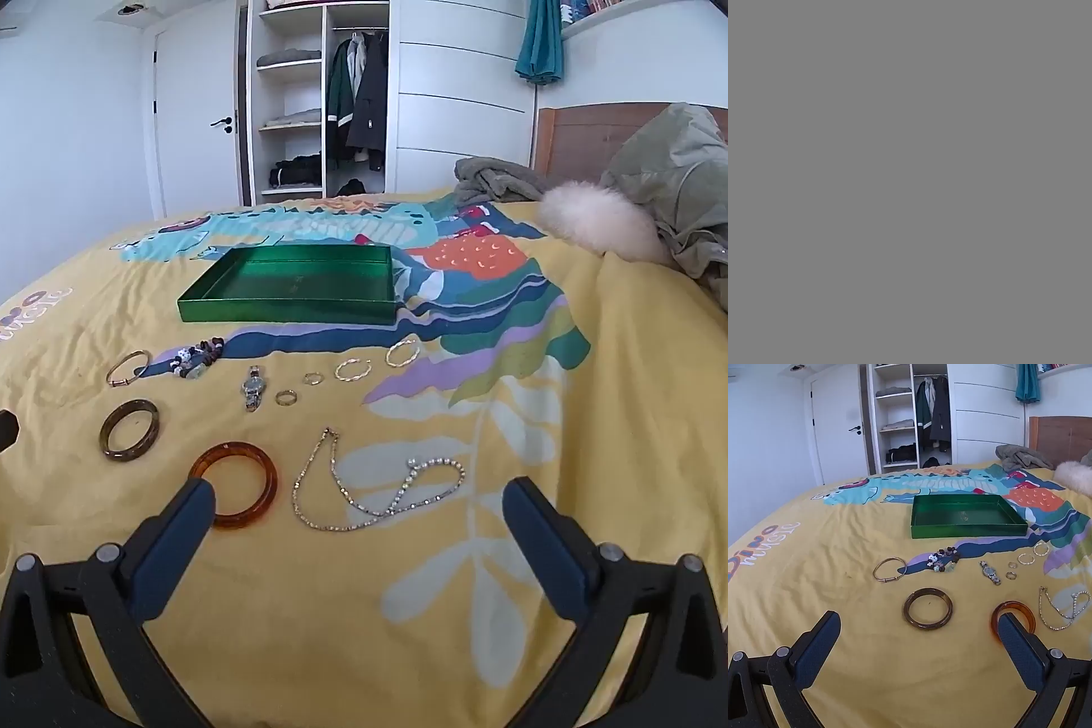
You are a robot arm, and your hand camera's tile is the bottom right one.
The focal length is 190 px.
the point at (947,532) distance from the yellow dinosaur-print bedspread at (824,593) (inches): 11.7
the point at (822,637) distance from the point at (999,662) (inches): 8.6
the point at (820,431) distance from the point at (797,561) (inches): 94.5
